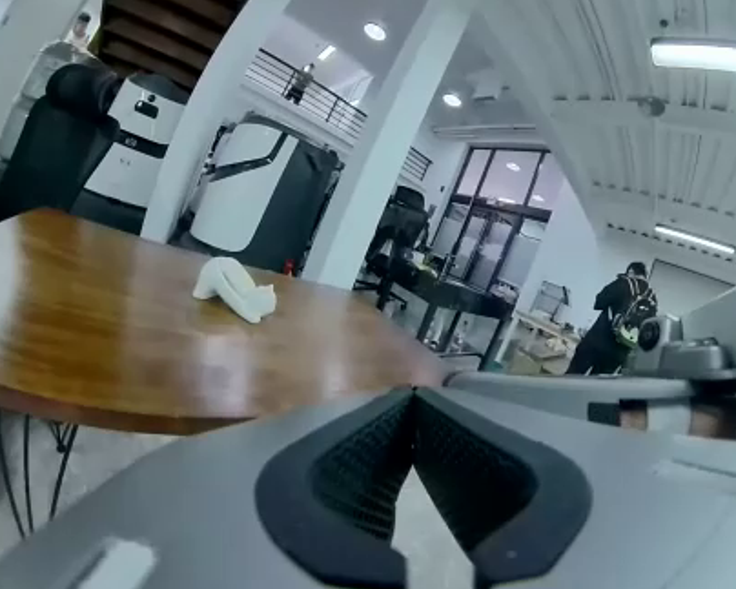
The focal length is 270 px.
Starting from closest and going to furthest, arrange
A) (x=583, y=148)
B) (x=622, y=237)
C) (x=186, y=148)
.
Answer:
(x=186, y=148) < (x=583, y=148) < (x=622, y=237)

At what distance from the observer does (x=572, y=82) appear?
1.577 meters

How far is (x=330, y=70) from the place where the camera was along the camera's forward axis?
5.698 meters

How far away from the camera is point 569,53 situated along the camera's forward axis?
1.294 metres

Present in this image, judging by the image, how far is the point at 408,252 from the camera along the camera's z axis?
1841 mm

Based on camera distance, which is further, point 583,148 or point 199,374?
point 583,148

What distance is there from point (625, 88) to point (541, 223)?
14.761 feet

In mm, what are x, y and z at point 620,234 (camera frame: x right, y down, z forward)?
(4796, -1028, 3866)

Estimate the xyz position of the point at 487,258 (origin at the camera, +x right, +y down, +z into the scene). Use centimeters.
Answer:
(292.4, -86.2, 630.0)

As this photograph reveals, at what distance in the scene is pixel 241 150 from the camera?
1407 millimetres

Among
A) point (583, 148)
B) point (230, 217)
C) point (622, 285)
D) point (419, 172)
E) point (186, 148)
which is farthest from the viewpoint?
point (419, 172)

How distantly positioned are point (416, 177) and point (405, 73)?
619.8 cm

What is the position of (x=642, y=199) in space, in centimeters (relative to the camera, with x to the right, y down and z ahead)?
(366.4, -118.3, 246.7)

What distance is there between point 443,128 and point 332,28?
401.3cm

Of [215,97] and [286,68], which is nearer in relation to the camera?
[215,97]

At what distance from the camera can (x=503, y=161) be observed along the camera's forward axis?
611.0 cm

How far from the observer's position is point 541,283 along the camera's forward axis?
5015 millimetres

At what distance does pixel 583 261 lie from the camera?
4.374 metres

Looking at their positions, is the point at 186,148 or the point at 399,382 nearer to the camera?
the point at 399,382

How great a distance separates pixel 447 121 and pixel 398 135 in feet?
23.083

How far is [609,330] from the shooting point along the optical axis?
6.043 feet

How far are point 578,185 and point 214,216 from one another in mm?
4114

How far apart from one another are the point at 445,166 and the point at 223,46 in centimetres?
686.2
